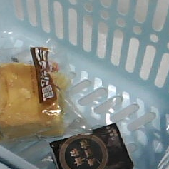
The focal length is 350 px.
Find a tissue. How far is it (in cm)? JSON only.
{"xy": [91, 156], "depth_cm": 35.2}
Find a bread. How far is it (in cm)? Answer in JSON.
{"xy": [24, 101], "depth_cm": 35.7}
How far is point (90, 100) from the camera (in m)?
0.416
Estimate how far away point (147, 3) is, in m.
0.321
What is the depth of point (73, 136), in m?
0.363
